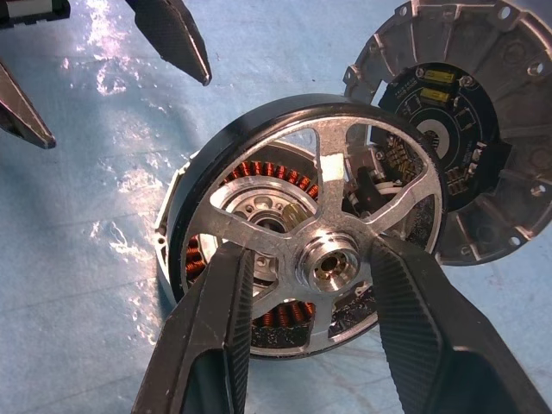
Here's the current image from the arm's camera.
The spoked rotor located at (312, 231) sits 8.8 cm from the camera.
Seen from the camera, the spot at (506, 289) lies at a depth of 21.5 cm.
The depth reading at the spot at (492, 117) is 10.5 cm.
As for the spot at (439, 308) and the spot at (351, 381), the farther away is the spot at (351, 381).
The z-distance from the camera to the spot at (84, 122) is 18.5 cm.
